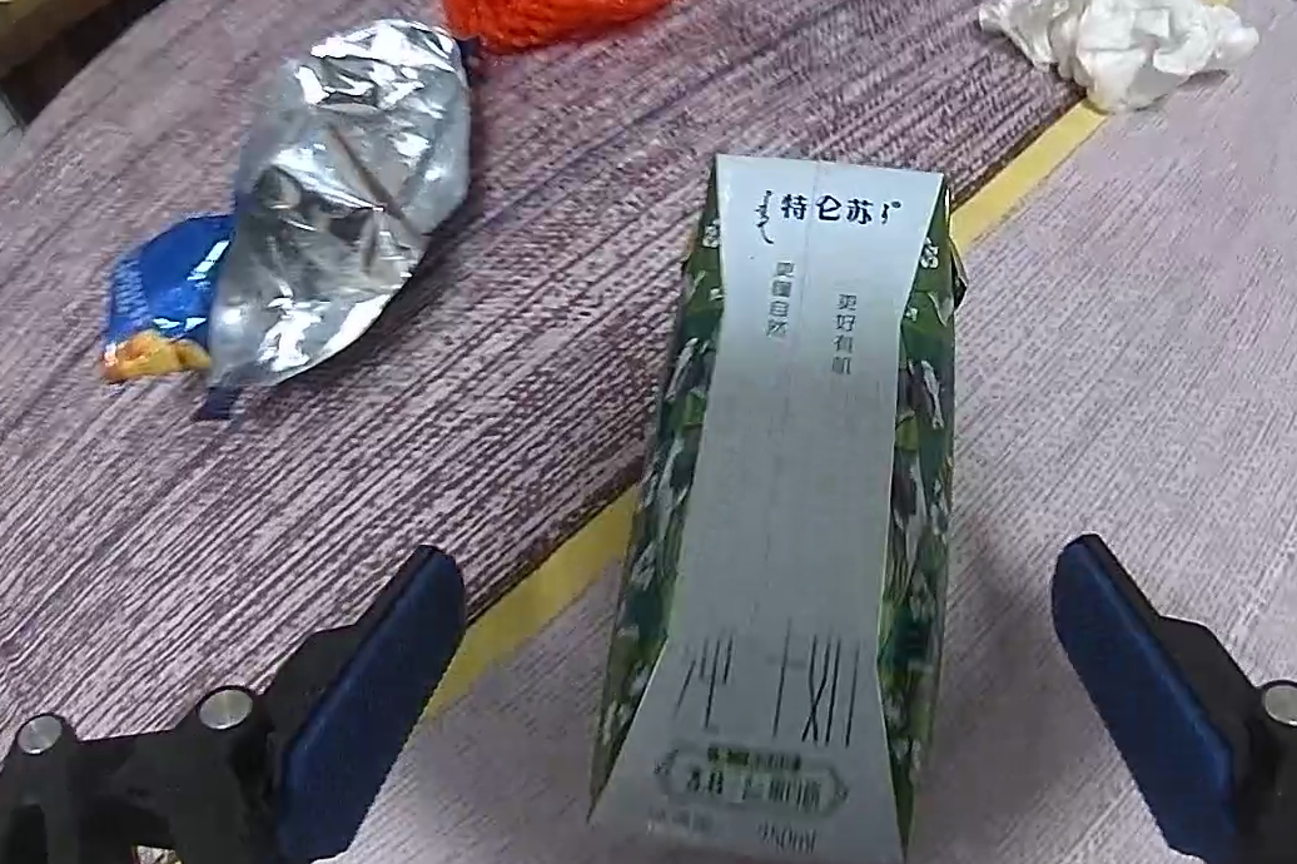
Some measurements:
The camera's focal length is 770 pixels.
- the crumpled white tissue distance from lens: 0.20 metres
- the torn foil snack bag distance from lens: 0.15 metres
- the milk carton distance from lens: 0.11 metres
- the bench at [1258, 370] distance from lens: 0.17 metres
- the milk carton_width: 0.05 metres
